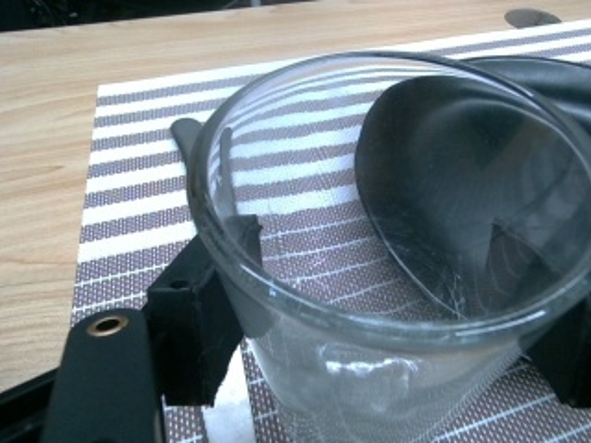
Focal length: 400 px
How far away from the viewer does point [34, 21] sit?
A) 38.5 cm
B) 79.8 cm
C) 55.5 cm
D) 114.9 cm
D)
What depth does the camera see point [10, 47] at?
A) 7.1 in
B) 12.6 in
B)
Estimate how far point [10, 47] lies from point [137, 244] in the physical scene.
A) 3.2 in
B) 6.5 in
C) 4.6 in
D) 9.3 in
D)
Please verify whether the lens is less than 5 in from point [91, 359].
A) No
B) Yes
B)
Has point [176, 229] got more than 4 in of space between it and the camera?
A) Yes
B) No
A)
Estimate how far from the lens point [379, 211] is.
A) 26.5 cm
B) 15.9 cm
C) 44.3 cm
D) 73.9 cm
B)
